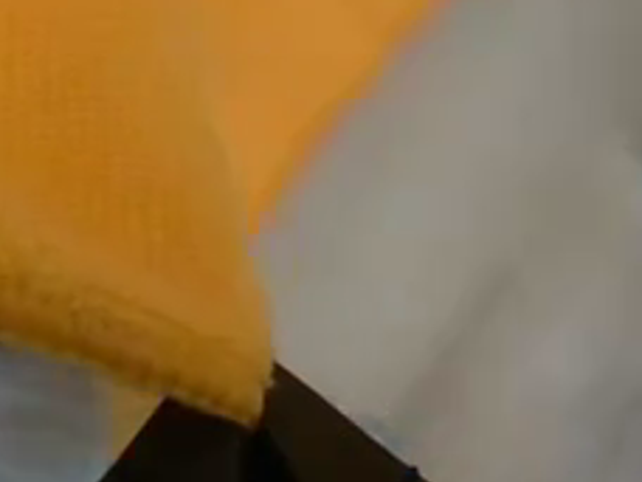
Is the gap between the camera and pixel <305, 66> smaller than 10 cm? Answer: no
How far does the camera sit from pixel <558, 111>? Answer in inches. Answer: 10.6 in
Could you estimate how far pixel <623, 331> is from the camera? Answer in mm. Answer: 341 mm
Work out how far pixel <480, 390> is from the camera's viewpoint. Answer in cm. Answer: 28.6 cm
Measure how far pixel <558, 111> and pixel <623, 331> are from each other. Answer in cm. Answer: 10.7 cm
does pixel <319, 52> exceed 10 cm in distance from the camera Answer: yes
